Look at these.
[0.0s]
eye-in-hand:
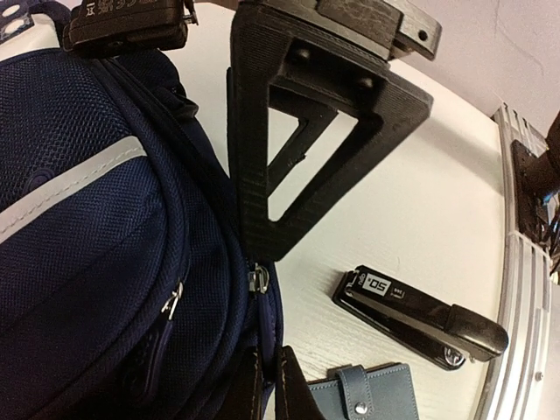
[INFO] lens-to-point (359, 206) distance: 11.4 in.
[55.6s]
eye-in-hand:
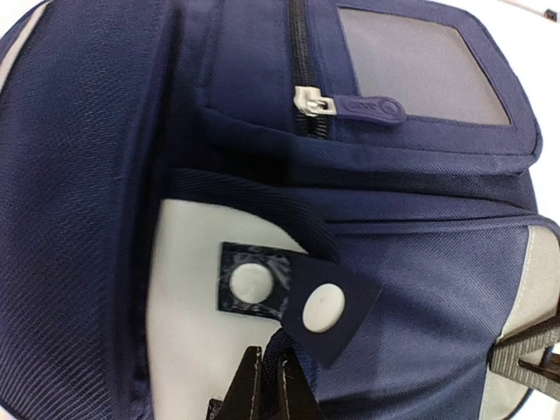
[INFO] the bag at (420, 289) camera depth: 4.0 in.
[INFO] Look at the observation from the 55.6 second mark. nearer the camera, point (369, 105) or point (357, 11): Point (369, 105).
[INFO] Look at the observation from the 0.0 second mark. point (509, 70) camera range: 15.0 in.
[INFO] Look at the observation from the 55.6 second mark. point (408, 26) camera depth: 5.2 in.
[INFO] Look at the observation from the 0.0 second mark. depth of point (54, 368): 3.2 in.
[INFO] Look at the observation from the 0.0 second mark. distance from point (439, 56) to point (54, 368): 24.5 in.
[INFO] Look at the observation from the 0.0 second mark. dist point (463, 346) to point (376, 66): 8.7 in.
